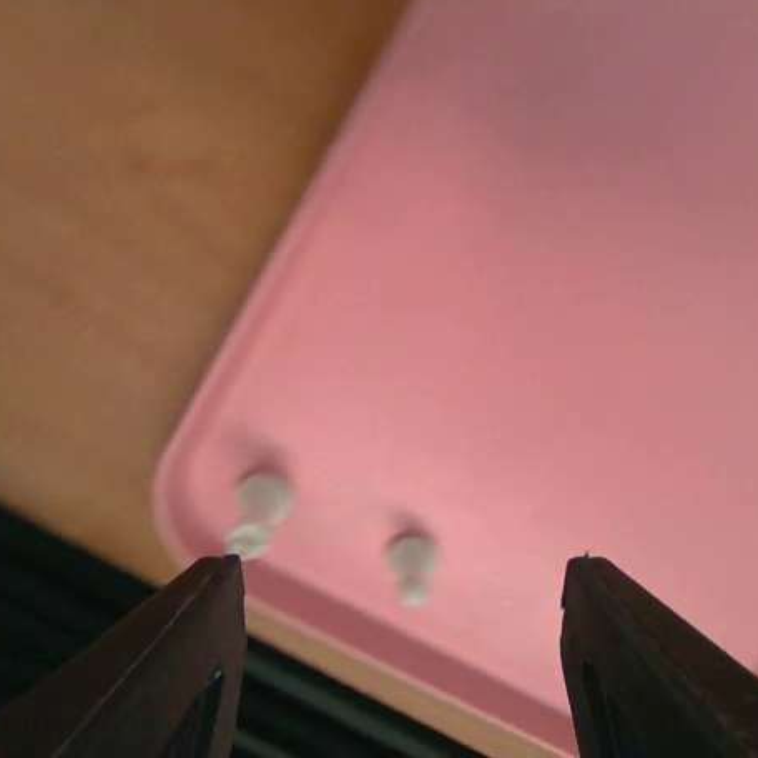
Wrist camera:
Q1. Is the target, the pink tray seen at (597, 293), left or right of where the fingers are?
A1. right

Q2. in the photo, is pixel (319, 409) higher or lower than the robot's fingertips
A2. higher

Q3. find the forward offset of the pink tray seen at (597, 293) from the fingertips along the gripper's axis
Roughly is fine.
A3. 11 cm

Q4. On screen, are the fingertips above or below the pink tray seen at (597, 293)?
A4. below

